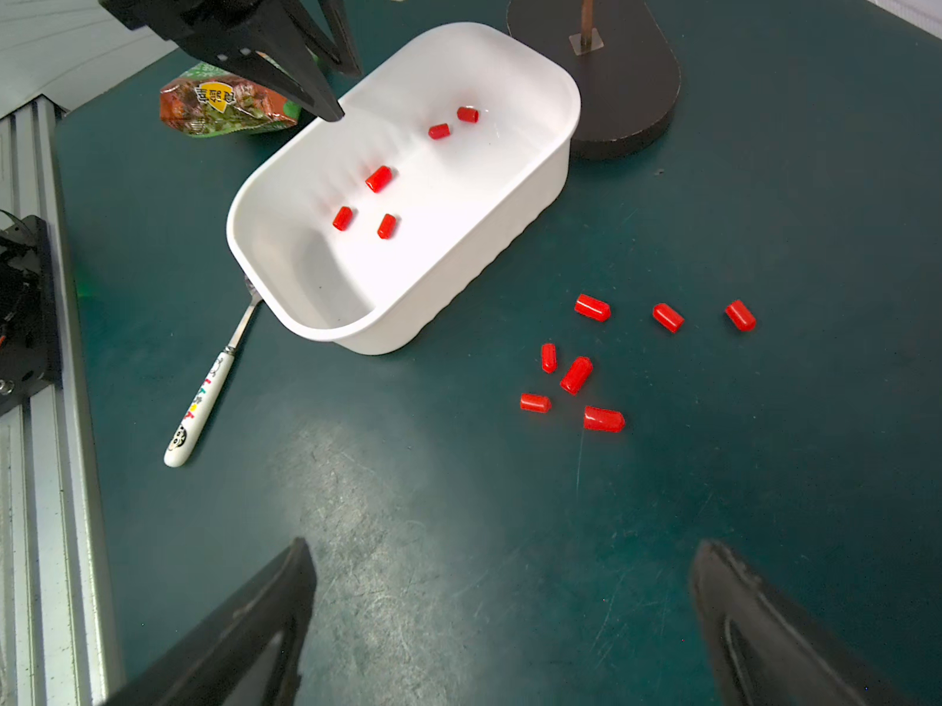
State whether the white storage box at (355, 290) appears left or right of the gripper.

left

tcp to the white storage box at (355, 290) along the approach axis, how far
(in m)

0.246 m

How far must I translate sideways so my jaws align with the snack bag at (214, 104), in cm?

25.3 cm to the left

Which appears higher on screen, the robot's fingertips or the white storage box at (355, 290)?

the white storage box at (355, 290)

